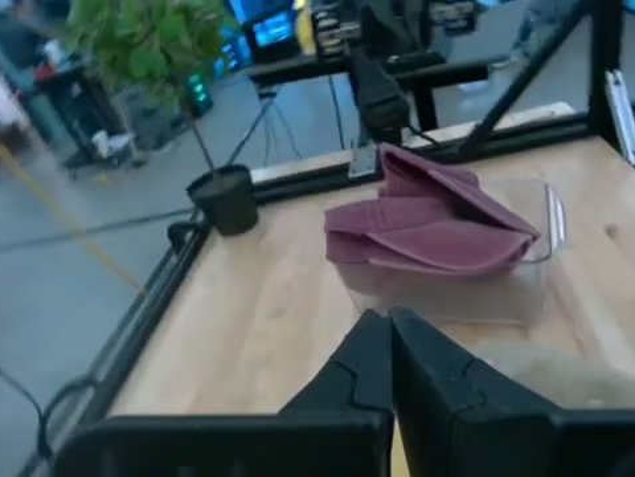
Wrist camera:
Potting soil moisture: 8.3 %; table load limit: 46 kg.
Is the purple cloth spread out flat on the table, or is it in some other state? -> Loosely folded, draped over the clear bin
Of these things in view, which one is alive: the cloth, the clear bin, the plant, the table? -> Plant
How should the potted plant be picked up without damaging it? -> Grip the pot, not the stem or leaves
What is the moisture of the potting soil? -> 8.3 %
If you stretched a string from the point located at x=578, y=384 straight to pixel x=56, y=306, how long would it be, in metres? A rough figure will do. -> About 3.0 m.
